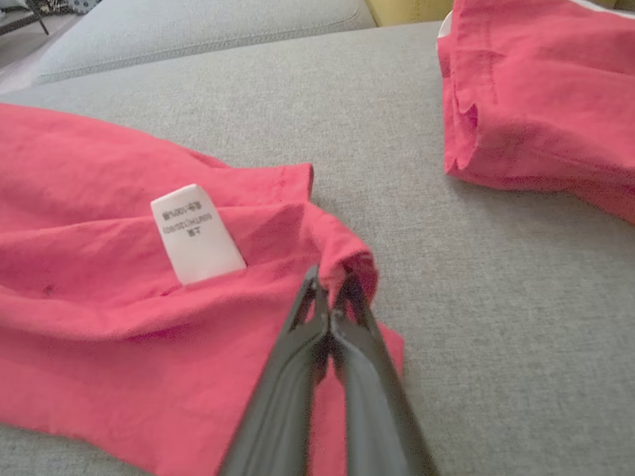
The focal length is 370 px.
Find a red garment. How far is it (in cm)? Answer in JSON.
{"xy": [29, 325], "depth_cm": 13.4}
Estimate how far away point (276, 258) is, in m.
0.133
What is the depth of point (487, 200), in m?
0.174
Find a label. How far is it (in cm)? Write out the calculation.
Position in the image: (204, 255)
Edges: (175, 190), (213, 276)
Size in pixels = sqrt((213 - 175)^2 + (276 - 190)^2) = 94 px
Real size ≈ 3.3 cm
Depth = focal length * real size / size in pixels = 370 * 3.3 / 94 = 13.0 cm
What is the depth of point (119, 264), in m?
0.148
